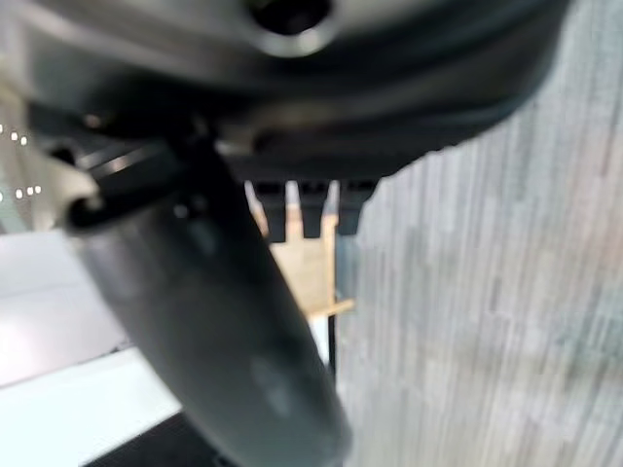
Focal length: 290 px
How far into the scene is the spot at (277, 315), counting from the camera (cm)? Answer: 7.8 cm
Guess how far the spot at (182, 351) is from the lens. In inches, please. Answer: 2.7 in
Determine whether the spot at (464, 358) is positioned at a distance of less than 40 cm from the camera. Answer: No
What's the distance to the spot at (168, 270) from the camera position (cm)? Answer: 6.4 cm
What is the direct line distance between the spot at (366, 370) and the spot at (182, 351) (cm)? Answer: 144.0 cm
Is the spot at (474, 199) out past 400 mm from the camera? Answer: Yes
